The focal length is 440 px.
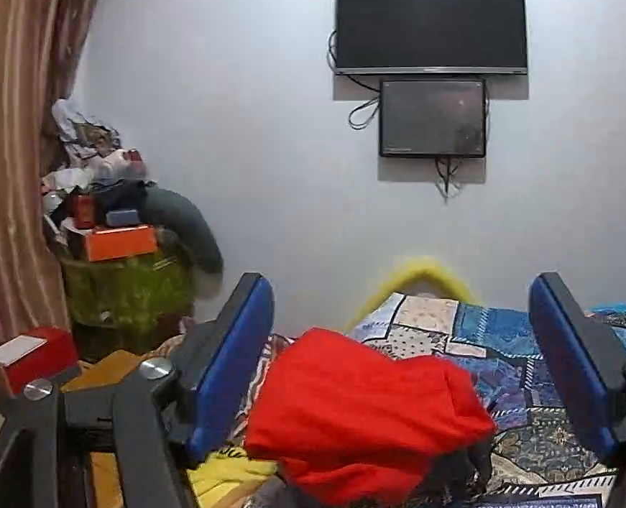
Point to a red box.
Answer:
(29, 354)

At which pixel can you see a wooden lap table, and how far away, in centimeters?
(106, 371), 92.5 centimeters

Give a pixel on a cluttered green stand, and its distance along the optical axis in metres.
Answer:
(126,284), 1.520 metres

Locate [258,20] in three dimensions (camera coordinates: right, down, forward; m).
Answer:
(-0.261, -0.944, 1.637)

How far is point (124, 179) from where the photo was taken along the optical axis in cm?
155.3

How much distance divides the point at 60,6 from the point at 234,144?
1.10 meters

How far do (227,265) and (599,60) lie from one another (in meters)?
1.77

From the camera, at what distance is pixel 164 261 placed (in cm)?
169.0

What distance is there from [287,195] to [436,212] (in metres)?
0.59

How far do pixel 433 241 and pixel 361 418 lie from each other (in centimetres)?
128.7

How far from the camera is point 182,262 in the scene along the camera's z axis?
5.949 feet

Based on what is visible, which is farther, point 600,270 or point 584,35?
point 600,270

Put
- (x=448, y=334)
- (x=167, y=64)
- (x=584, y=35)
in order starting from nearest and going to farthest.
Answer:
(x=448, y=334), (x=584, y=35), (x=167, y=64)

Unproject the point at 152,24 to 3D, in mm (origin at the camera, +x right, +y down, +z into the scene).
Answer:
(-798, -1005, 1764)

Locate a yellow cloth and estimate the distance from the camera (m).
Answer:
(228, 471), 0.567 m

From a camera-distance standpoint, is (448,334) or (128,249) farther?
(128,249)

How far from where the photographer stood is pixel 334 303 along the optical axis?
1.82 metres

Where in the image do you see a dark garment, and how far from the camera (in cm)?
(400, 496), 44.2 cm

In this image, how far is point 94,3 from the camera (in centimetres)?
176.9

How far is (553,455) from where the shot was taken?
19.96 inches

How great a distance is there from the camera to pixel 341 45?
1513 mm

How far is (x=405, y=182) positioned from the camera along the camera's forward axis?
1.64 metres

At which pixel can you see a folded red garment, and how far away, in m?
(365, 412), 0.473 m
